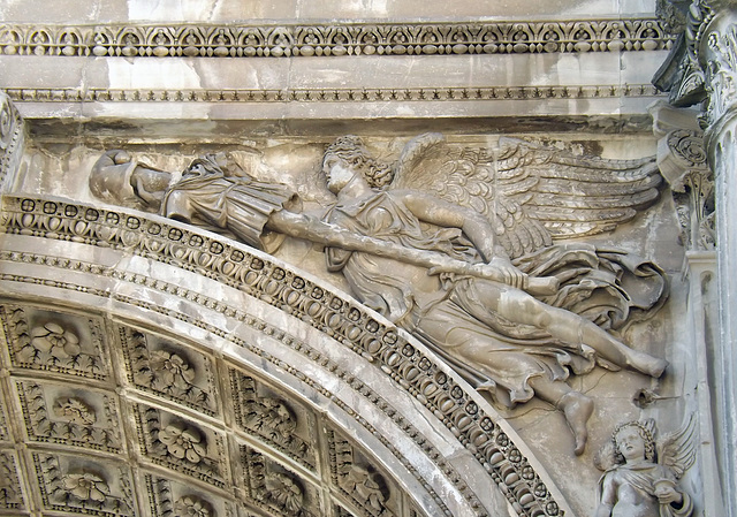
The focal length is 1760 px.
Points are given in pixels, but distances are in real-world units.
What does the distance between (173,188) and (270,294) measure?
1.18 metres

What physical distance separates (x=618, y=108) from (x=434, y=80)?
138cm

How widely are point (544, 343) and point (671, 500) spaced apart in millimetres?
1529

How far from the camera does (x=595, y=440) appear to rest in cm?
1158

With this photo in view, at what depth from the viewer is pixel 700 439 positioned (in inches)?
433

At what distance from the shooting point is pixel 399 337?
1191 cm

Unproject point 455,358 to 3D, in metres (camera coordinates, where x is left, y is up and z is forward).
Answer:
(-0.59, -0.68, 11.89)

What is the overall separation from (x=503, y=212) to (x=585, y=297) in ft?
3.14

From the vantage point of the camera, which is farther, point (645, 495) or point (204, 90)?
point (204, 90)

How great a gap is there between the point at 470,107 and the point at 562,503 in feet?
10.7

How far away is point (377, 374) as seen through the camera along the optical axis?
38.8 feet

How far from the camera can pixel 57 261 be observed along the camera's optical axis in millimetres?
12477

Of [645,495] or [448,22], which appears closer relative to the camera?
[645,495]

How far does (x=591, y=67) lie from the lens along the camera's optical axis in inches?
516

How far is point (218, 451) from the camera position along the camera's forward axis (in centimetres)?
1302

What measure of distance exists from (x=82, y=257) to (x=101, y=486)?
2.15m

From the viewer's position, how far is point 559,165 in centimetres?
1288

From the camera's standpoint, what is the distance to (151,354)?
12648 mm

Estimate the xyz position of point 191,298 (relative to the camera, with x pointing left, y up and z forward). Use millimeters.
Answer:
(1231, -281, 12250)

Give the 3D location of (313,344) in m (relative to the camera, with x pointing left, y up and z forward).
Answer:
(0.37, -0.59, 11.98)
